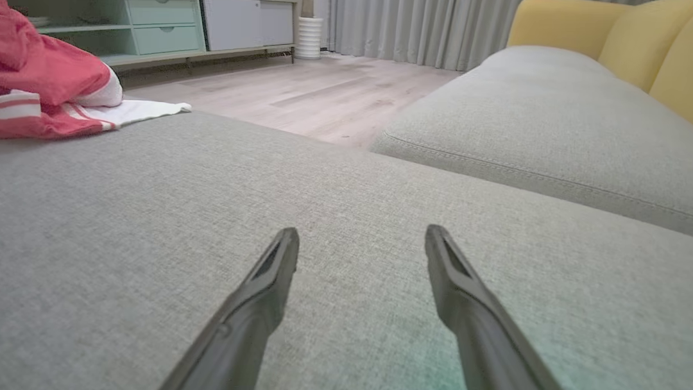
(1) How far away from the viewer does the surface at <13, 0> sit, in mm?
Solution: Its depth is about 1440 mm.
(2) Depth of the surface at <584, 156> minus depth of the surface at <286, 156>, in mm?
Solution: Roughly 122 mm farther from the camera.
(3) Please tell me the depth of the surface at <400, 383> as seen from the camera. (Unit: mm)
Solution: Approximately 91 mm.
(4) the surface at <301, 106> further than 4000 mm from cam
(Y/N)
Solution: N
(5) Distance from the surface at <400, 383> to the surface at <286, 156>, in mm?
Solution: Best guess: 191 mm.
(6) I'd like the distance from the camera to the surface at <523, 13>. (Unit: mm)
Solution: 2179 mm.
